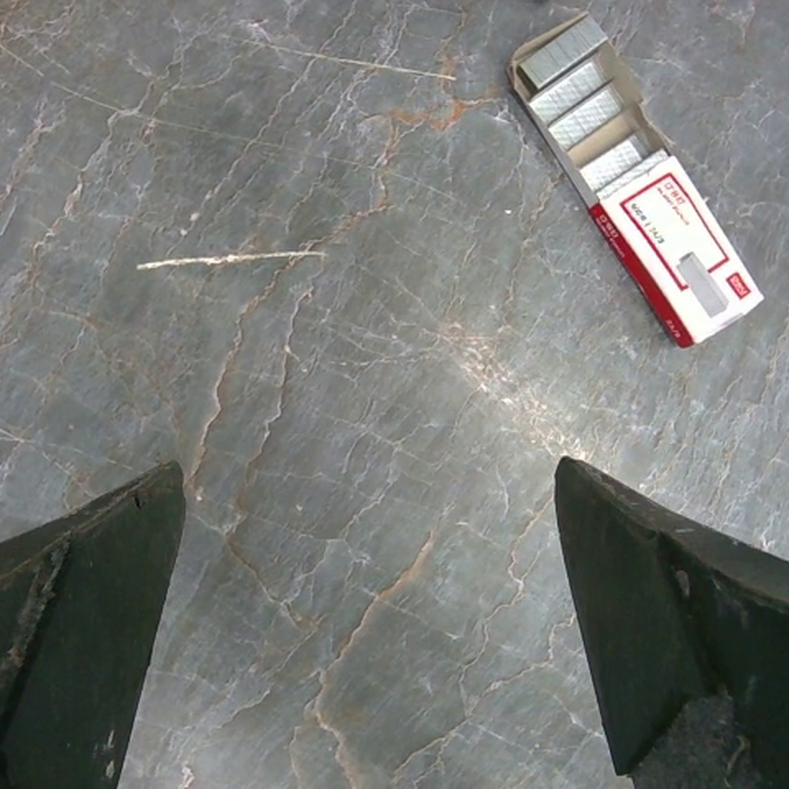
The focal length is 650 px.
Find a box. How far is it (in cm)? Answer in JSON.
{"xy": [581, 94], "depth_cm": 26.2}
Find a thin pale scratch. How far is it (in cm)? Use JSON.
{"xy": [262, 255], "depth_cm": 24.4}
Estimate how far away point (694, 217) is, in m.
0.253
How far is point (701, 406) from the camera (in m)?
0.269
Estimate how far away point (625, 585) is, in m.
0.107
